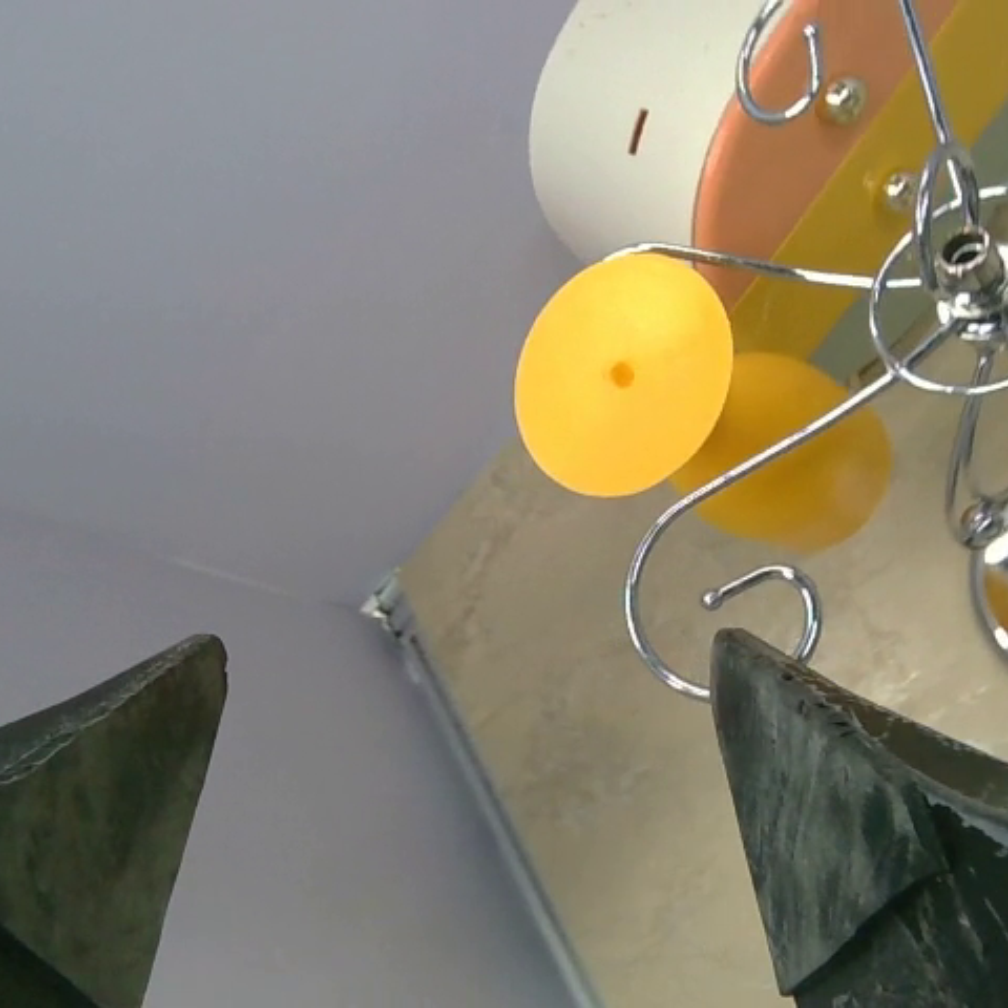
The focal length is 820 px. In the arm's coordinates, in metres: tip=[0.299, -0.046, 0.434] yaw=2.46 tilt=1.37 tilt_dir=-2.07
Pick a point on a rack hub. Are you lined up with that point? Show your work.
Rack hub: at (962, 263)
Where the gripper would land, going straight down: (998, 822)
Error right in the image ≈ 0.087 m, after correcting for the viewing angle (in raw pixels, the point is left of the landing spot)
Error up in the image ≈ 0.094 m
Image right, in the arm's axes = (cos(yaw), sin(yaw)) = (cos(2.46), sin(2.46)) = (-0.777, 0.630)
Image up, in the arm's axes = (-sin(yaw), cos(yaw)) = (-0.630, -0.777)
Move = error right × image right + error up × image up = 0.087 × (-0.777, 0.630) + 0.094 × (-0.630, -0.777) = (-0.127, -0.018) m
New position = tip + move = (0.299, -0.046) + (-0.127, -0.018) = (0.172, -0.064) m
Length of the move = √((-0.127)² + (-0.018)²) = 0.128 m
Lined up (within 0.02 m)? 0.128 ≥ 0.02, so no
